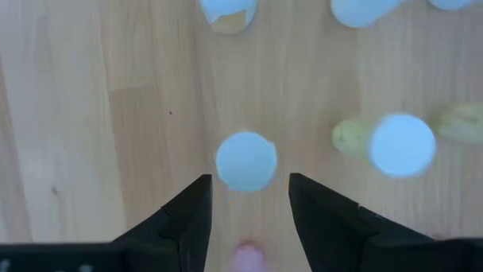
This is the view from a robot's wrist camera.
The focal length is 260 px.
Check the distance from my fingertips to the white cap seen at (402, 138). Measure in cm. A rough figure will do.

Measured at the fingertips, my distance to the white cap seen at (402, 138) is 7 cm.

